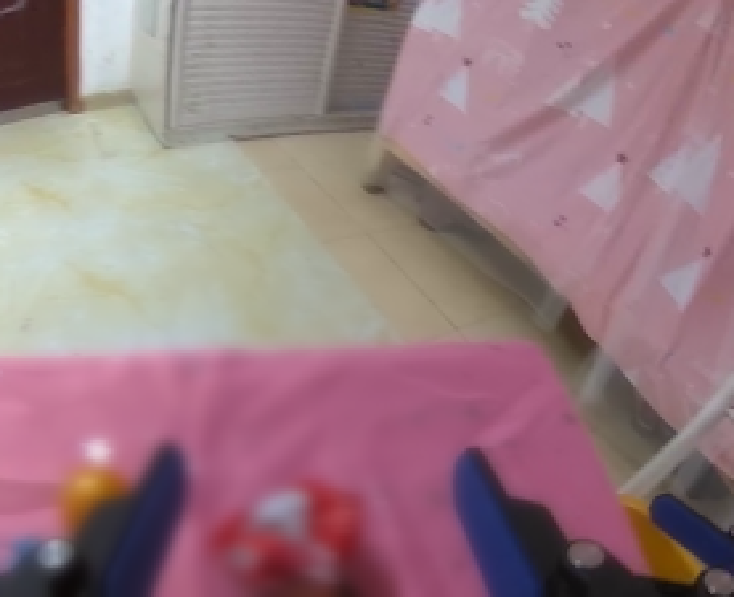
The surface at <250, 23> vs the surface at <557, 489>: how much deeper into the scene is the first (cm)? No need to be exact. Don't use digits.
One hundred fifty-three centimetres.
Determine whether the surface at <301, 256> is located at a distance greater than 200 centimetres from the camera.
No.
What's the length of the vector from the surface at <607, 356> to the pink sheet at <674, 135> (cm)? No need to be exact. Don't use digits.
Sixty-five centimetres.
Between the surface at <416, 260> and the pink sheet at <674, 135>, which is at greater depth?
The surface at <416, 260>.
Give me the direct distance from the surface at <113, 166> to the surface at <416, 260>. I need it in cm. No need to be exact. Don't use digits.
One hundred twenty-five centimetres.
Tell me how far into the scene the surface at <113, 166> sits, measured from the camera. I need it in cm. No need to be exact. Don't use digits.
One hundred seventy-seven centimetres.
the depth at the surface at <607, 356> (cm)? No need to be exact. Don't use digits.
One hundred thirty centimetres.
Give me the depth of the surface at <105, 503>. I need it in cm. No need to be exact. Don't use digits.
Eight centimetres.
